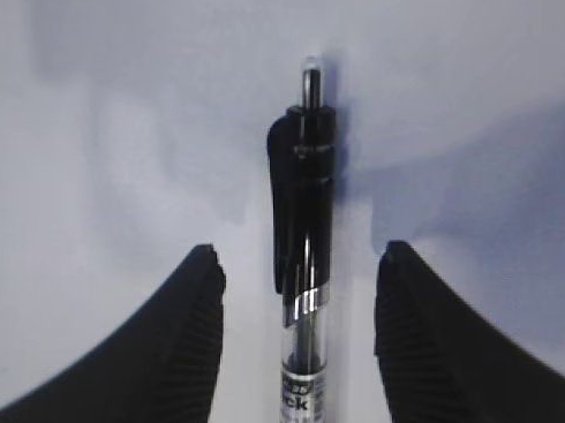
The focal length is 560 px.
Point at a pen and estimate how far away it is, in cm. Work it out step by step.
Position in the image: (303, 265)
Edge pixels: (273, 247), (331, 249)
Size in the image = √((331 − 273)² + (249 − 247)²) = 58 px
Actual size ≈ 1.4 cm
Depth = focal length × actual size / size in the image = 560 × 1.4 / 58 = 13.5 cm
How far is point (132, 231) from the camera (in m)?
0.156
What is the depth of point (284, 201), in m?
0.131
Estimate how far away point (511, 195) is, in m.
0.128
